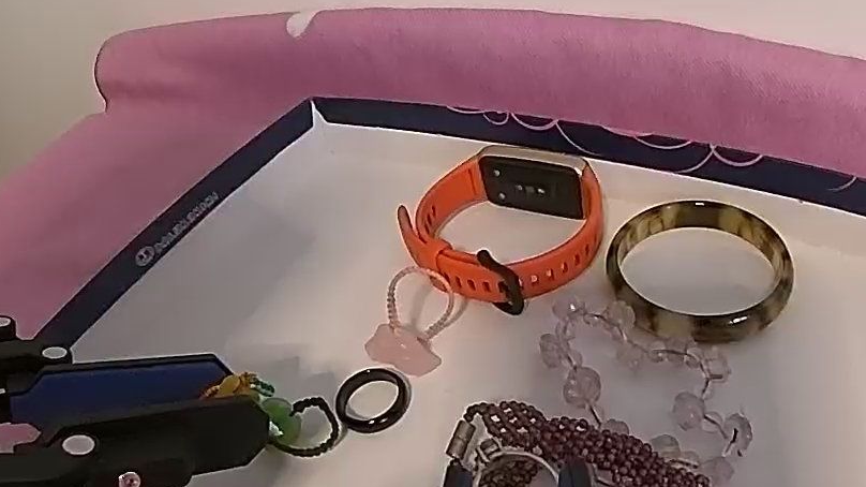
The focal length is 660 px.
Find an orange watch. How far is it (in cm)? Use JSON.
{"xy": [546, 183], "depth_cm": 23.4}
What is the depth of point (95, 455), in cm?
11.0
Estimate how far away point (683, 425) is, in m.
0.170
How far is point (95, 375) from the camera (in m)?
0.138
